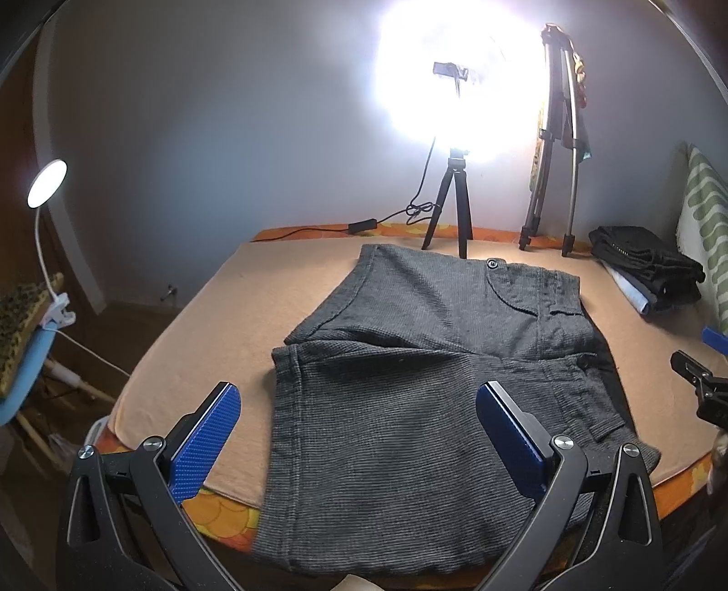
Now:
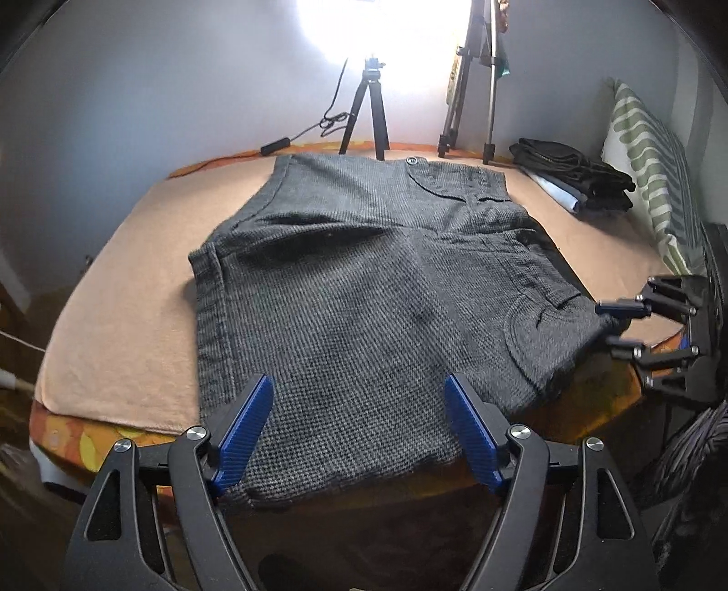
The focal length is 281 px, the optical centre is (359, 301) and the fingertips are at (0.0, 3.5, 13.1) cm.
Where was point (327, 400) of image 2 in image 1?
[369, 509]
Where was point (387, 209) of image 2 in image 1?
[459, 330]
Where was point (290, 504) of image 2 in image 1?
[318, 574]
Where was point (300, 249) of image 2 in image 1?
[373, 369]
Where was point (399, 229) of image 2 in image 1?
[466, 356]
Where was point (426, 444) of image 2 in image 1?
[434, 556]
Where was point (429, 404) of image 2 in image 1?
[447, 527]
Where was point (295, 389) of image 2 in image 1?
[346, 497]
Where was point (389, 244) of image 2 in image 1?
[455, 372]
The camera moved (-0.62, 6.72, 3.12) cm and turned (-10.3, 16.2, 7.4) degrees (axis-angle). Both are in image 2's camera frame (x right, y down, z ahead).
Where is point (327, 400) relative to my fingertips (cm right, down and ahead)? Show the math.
In image 1: (369, 509)
Lens distortion: too large to triangulate
Depth by eye ≈ 16.7 cm
Right of the camera ≈ -2.0 cm
Down from the camera ≈ 6.2 cm
From the fingertips = (right, down, depth) - fingertips = (-2.0, 6.2, 16.7) - (0.0, 3.5, 13.1) = (-2.0, 2.7, 3.6) cm
If I closed now, would that point be between the fingertips? no
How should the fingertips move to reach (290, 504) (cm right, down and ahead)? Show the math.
In image 1: (318, 574)
Lens distortion: too large to triangulate
Depth by eye ≈ 11.6 cm
Right of the camera ≈ -3.6 cm
Down from the camera ≈ 10.6 cm
From the fingertips = (right, down, depth) - fingertips = (-3.6, 10.6, 11.6) - (0.0, 3.5, 13.1) = (-3.6, 7.1, -1.5) cm
If I closed now, would that point be between the fingertips? no
